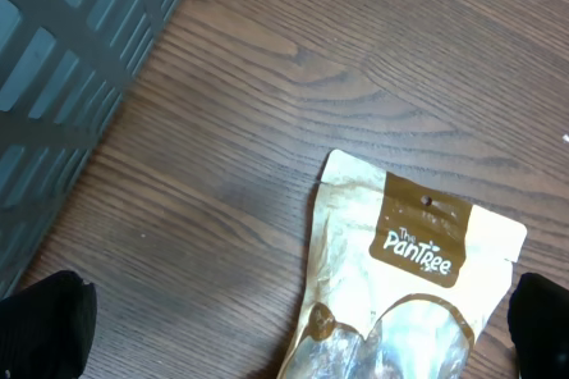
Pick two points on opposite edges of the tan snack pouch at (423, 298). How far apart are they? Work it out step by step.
True size ~ 13.2 cm
Edges: (308, 263), (487, 318)
Size in pixels = sqrt((487 - 308)**2 + (318 - 263)**2) = 187 px
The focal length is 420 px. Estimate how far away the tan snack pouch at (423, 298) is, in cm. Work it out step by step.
Depth = focal length * true size / size in pixels = 420 * 13.2 / 187 = 29.6 cm
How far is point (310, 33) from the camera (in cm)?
30.1
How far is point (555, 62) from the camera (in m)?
0.322
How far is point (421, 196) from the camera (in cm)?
29.4
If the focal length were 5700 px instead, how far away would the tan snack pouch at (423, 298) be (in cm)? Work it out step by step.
Depth = focal length * true size / size in pixels = 5700 * 13.2 / 187 = 402.4 cm
